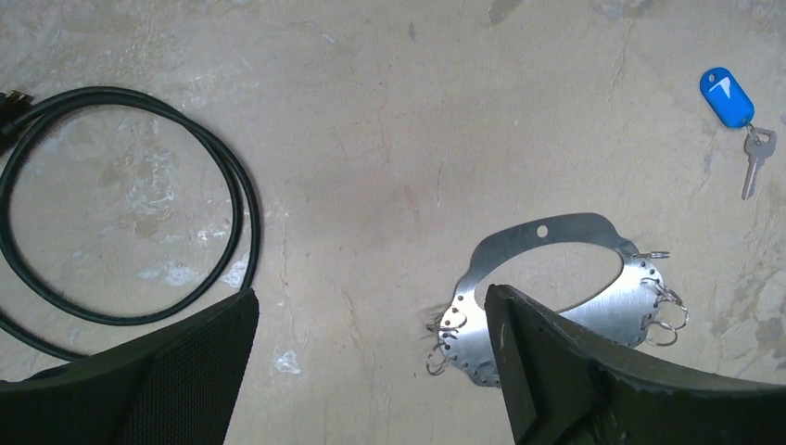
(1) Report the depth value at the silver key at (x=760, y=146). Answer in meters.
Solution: 0.296 m
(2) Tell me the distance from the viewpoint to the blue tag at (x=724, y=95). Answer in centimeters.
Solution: 28.3 cm
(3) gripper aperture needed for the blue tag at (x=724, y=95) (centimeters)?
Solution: 2.3 cm
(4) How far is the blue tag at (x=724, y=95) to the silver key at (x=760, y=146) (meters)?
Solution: 0.052 m
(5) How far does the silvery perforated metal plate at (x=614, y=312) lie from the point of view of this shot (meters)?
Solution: 0.294 m
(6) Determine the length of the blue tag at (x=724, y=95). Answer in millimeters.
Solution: 49 mm
